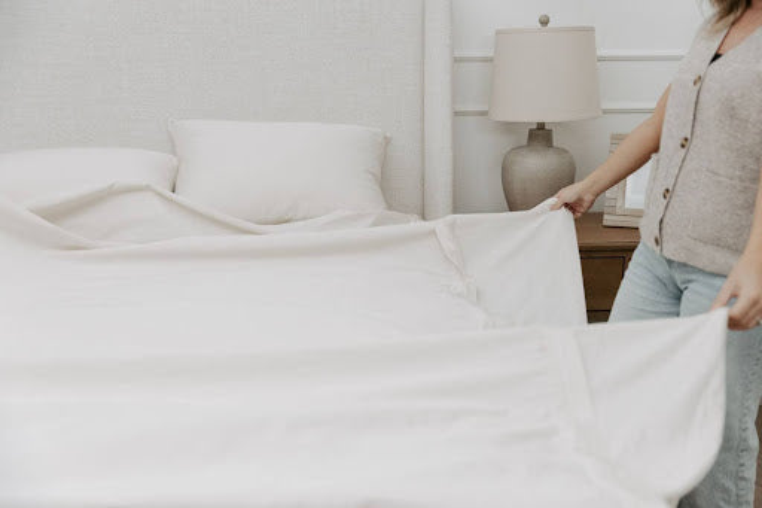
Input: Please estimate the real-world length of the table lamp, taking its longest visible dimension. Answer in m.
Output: Around 0.60 meters.
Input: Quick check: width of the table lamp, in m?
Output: Around 0.35 meters.
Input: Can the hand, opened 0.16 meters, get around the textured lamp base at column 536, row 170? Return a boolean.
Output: False
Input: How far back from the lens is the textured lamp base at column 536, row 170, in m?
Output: Around 3.88 meters.
